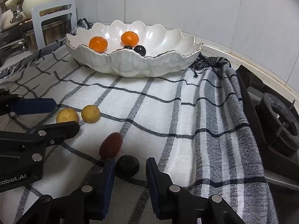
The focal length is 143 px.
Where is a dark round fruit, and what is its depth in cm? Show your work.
Location: (127, 164)
Edge pixels: (123, 179), (130, 154)
Span in pixels = sqrt((130 - 123)**2 + (179 - 154)**2) = 26 px
Real span ~ 2.4 cm
Distance = focal length * real span / span in pixels = 143 * 2.4 / 26 = 13.2 cm
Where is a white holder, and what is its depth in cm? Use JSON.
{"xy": [36, 24], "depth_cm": 25.9}
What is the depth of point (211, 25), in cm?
27.6
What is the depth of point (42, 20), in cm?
26.5
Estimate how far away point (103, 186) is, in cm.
8.1
